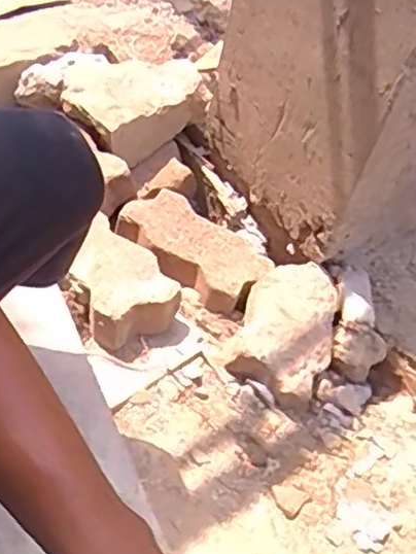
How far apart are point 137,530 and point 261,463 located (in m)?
0.417

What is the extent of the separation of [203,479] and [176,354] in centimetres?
16.8

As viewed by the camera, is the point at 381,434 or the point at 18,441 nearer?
the point at 18,441

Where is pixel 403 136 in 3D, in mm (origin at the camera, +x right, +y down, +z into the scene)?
(214, -155, 761)

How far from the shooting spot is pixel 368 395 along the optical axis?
861 millimetres

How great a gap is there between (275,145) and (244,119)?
2.68 inches

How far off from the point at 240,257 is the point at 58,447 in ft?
1.953

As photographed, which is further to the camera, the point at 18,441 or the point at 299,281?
the point at 299,281

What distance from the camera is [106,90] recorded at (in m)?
0.982

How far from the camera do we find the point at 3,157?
0.524 m

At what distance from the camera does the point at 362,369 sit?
33.53 inches

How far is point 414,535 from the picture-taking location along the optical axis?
715 mm

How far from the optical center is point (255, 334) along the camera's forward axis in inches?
31.80

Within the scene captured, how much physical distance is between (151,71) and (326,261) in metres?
0.389

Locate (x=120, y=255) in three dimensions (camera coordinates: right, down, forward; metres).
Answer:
(-0.108, -0.026, 0.845)

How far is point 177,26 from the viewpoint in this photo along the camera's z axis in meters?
1.196

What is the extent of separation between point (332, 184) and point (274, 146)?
0.104 metres

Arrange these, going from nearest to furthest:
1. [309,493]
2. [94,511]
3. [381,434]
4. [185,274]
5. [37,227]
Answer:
[94,511] < [37,227] < [309,493] < [381,434] < [185,274]

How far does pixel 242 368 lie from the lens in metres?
0.801

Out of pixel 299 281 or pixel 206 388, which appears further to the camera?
pixel 299 281

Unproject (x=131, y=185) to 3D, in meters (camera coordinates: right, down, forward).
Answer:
(-0.109, -0.129, 0.961)

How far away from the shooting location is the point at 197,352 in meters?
0.831

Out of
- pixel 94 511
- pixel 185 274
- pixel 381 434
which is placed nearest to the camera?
pixel 94 511
